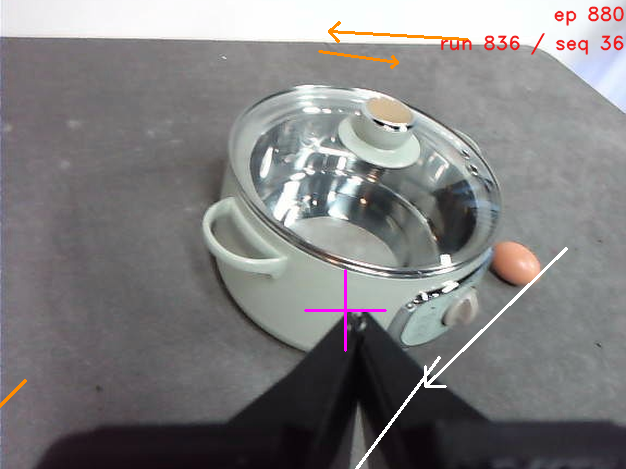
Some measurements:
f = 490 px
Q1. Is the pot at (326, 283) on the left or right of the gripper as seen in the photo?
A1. To bring the tool in line with the pot at (326, 283), nudge it left.

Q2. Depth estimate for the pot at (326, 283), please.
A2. The scene depth at the pot at (326, 283) is 13.7 inches.

